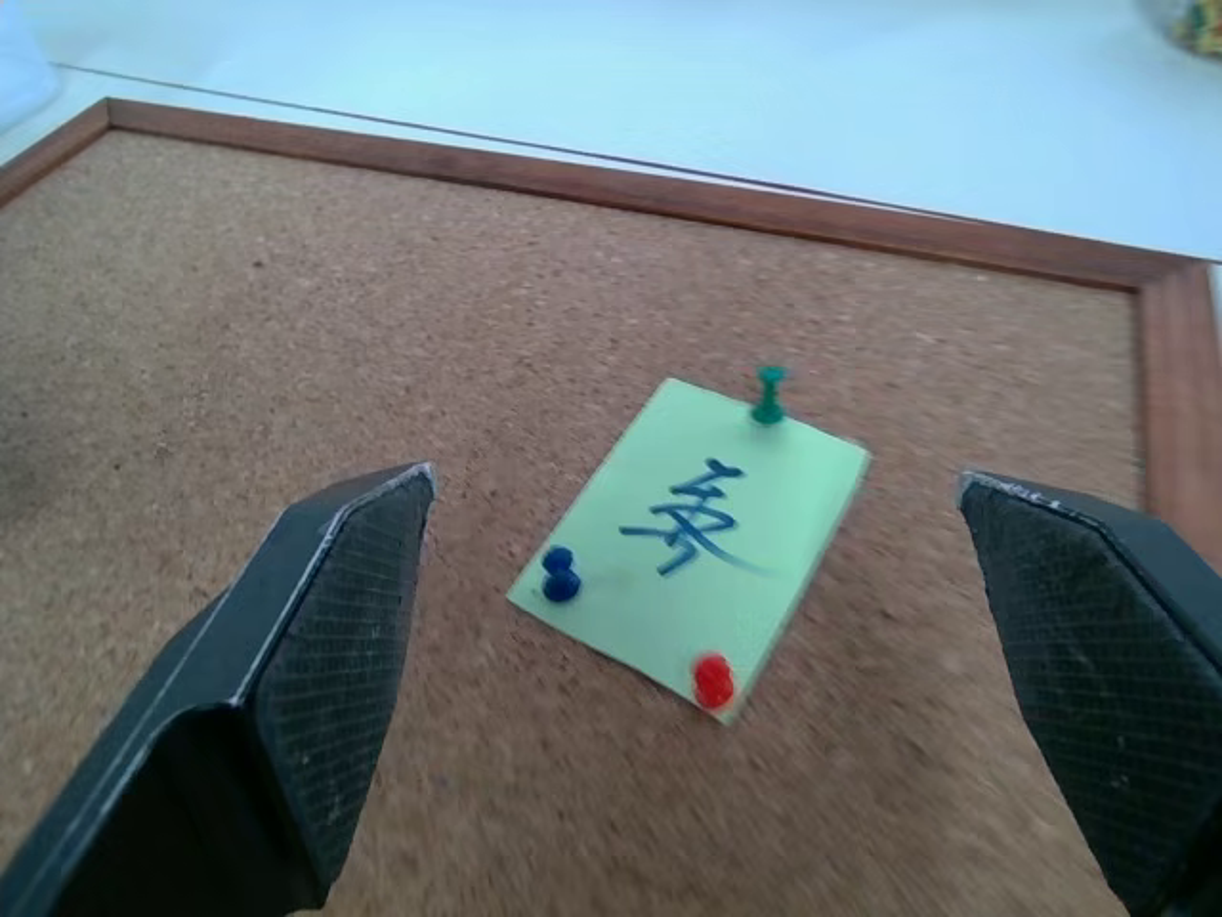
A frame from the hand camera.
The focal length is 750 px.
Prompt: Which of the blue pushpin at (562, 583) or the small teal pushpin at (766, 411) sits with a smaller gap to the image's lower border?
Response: the blue pushpin

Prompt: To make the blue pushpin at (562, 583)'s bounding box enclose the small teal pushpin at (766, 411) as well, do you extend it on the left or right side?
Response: right

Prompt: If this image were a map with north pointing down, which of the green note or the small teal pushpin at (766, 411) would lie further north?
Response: the green note

